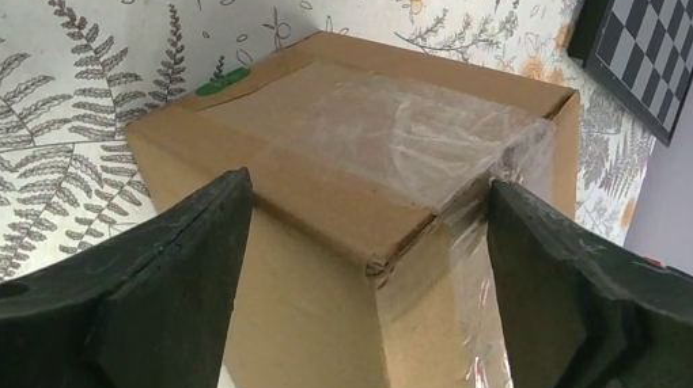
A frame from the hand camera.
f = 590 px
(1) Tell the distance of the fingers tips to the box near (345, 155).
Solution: 1.6cm
